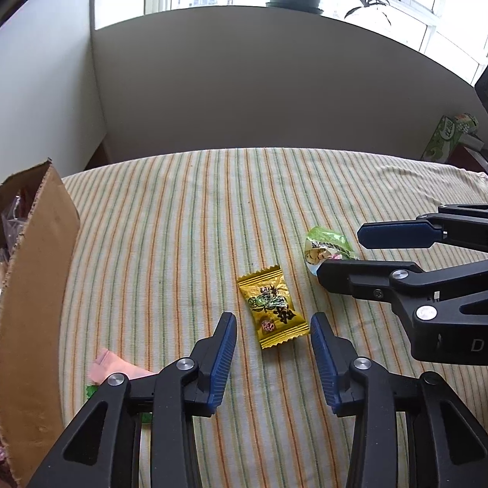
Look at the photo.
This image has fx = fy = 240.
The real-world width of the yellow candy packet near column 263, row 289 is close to 2.3 cm.
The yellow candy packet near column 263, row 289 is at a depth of 13.5 cm.
